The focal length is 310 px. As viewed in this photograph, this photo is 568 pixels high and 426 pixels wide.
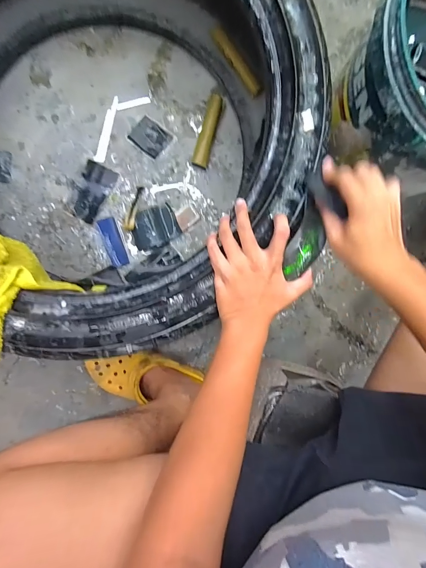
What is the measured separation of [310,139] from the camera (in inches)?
15.41

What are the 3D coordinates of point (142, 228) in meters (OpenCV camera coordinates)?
(-0.139, -0.109, 0.606)

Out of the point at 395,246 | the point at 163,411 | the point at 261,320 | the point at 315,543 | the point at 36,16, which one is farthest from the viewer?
the point at 36,16

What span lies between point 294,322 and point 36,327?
1.559ft

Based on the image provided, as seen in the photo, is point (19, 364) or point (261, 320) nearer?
point (261, 320)

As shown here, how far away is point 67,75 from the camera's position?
2.005 feet

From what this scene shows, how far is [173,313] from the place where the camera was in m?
0.39

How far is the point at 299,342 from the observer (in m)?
0.65

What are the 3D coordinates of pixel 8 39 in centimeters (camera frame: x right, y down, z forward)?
(-37.9, -45.2, 57.1)

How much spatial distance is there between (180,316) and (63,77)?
0.56m

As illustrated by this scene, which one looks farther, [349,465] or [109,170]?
[109,170]

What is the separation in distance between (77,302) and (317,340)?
48.4cm

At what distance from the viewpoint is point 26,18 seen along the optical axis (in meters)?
0.56

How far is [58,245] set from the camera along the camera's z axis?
617mm

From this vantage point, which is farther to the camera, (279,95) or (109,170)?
(109,170)

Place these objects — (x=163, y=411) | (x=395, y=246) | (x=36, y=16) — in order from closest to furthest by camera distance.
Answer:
(x=395, y=246), (x=163, y=411), (x=36, y=16)

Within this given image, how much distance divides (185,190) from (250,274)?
13.14 inches

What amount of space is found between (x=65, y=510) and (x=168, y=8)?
78.9 centimetres

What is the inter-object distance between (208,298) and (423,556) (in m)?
0.28

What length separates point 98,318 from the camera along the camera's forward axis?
0.38m

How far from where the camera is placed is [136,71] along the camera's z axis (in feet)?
2.03

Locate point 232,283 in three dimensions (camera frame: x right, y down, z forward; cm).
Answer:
(2.3, 0.0, 37.3)

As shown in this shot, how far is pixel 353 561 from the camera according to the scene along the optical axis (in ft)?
0.64
